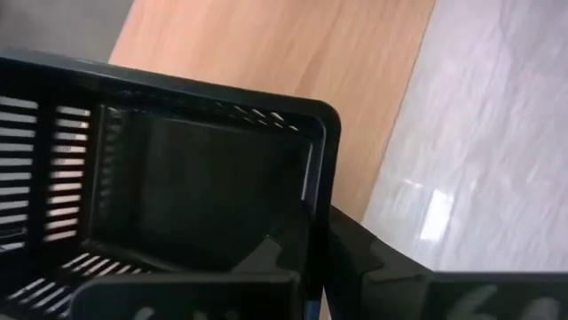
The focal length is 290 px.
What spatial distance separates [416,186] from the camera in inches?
10.83

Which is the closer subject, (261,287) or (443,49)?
(261,287)

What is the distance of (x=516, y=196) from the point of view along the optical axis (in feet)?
0.833

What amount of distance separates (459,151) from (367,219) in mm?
107

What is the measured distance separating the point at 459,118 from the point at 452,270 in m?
0.142

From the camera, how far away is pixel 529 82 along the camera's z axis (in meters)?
0.264

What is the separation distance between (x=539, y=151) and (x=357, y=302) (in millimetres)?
290

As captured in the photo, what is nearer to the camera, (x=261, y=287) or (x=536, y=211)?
(x=261, y=287)

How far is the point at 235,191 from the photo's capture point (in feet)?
0.653

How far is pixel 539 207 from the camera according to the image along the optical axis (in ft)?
0.816

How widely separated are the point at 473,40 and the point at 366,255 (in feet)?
1.011

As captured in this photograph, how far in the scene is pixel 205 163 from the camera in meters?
0.204

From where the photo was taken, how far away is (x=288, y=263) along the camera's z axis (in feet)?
0.201

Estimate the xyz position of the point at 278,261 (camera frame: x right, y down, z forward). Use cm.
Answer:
(-0.2, 2.1, 6.2)

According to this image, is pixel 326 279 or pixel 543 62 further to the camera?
pixel 543 62

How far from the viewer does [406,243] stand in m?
0.270

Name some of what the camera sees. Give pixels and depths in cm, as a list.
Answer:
- black slotted basket (177, 178): 20.7 cm

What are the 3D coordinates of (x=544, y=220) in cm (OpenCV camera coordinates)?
(22.4, 5.1, 24.6)
